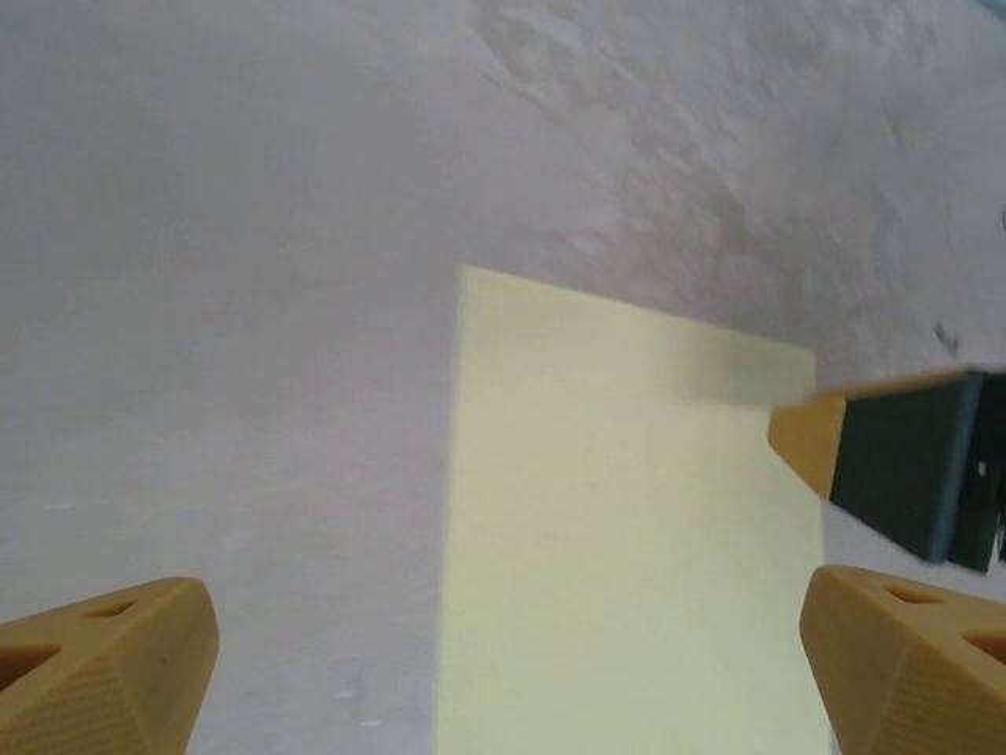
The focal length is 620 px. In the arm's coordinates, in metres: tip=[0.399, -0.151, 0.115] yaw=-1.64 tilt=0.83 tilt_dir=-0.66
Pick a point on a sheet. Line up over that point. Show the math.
Sheet: pixel (629, 521)
Spot straight below the gripper: (326, 551)
Error right in the image ≈ 0.114 m
Error up in the image ≈ 0.007 m
Image right, in the arm's axes = (cos(yaw), sin(yaw)) = (cos(-1.64), sin(-1.64)) = (-0.069, -0.998)
Image up, in the arm's axes = (-sin(yaw), cos(yaw)) = (0.998, -0.069)
Move = error right × image right + error up × image up = 0.114 × (-0.069, -0.998) + 0.007 × (0.998, -0.069) = (-0.001, -0.114) m
Target = tip + move = (0.399, -0.151) + (-0.001, -0.114) = (0.398, -0.265) m
Distance to move = √((-0.001)² + (-0.114)²) = 0.114 m
Lined up before moving (within 0.02 m)? 0.114 ≥ 0.02, so no
